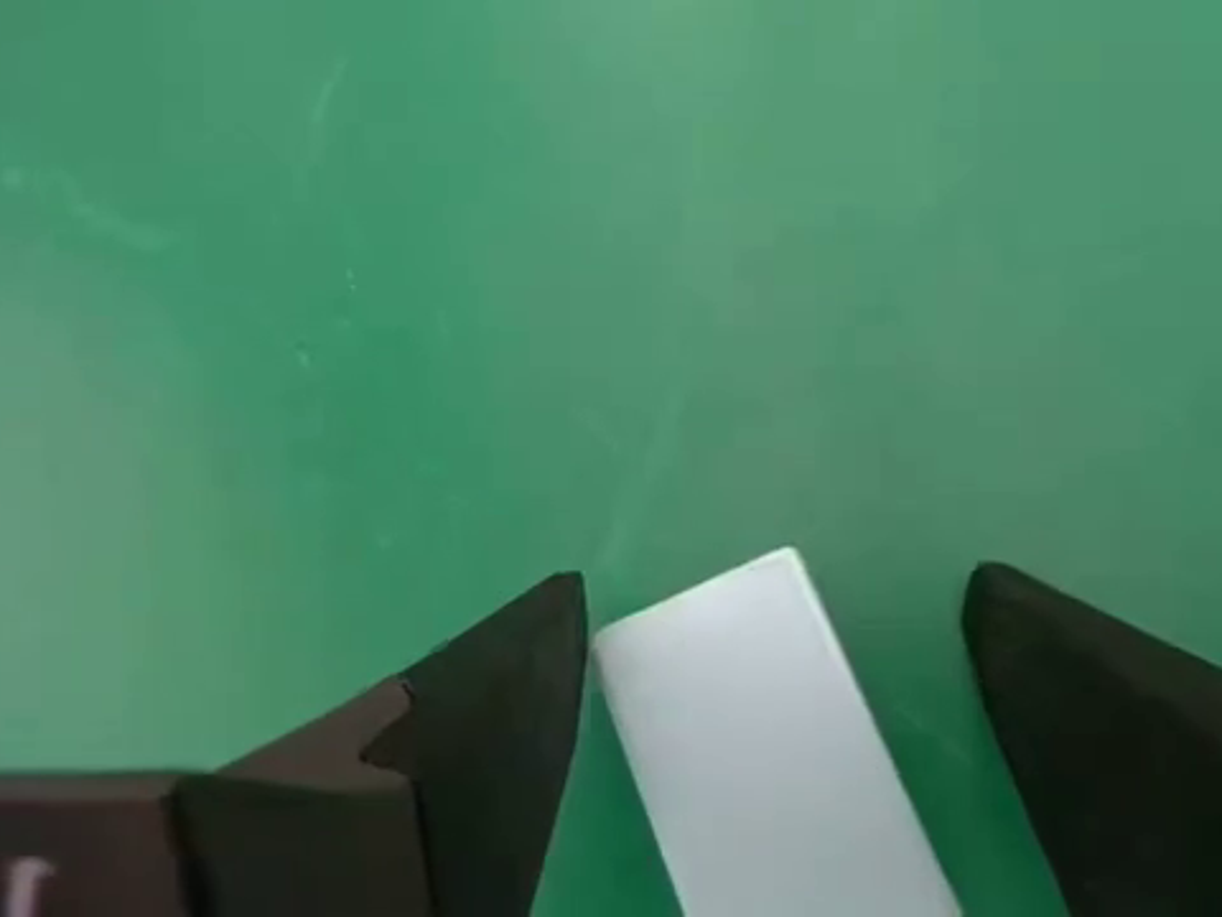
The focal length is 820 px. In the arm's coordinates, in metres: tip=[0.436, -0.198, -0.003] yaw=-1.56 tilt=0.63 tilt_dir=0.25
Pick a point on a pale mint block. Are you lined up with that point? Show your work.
Pale mint block: pixel (754, 750)
Where the gripper would land if lowered straight down: (775, 603)
Error right in the image ~ -0.002 m
Error up in the image ~ -0.018 m
Image right, in the arm's axes = (cos(yaw), sin(yaw)) = (cos(-1.56), sin(-1.56)) = (0.011, -1.000)
Image up, in the arm's axes = (-sin(yaw), cos(yaw)) = (1.000, 0.011)
Move = error right * image right + error up * image up = -0.002 * (0.011, -1.000) + (-0.018) * (1.000, 0.011) = (-0.018, 0.002) m
Target = tip + move = (0.436, -0.198) + (-0.018, 0.002) = (0.418, -0.196) m
Distance to move = sqrt((-0.018)**2 + 0.002**2) = 0.018 m
Lined up (within 0.02 m)? 0.018 < 0.02, so yes
